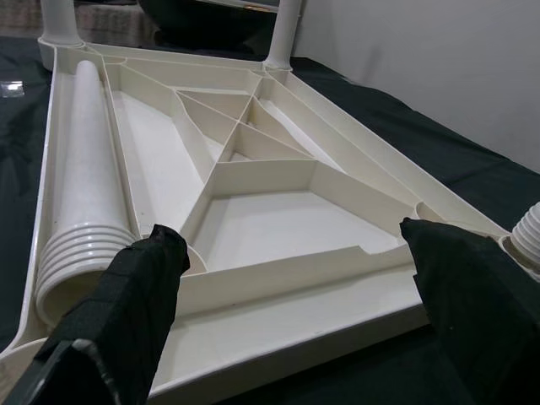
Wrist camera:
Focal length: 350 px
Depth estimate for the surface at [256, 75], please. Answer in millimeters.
Approximately 509 millimetres.
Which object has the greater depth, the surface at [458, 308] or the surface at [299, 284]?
The surface at [299, 284].
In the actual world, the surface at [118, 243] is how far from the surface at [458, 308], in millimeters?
Approximately 137 millimetres.
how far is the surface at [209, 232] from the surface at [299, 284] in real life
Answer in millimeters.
Approximately 72 millimetres.
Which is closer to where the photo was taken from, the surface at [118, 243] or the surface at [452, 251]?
The surface at [452, 251].
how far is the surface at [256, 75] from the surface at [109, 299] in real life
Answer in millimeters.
Approximately 490 millimetres.
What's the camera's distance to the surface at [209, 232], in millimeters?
Approximately 235 millimetres.
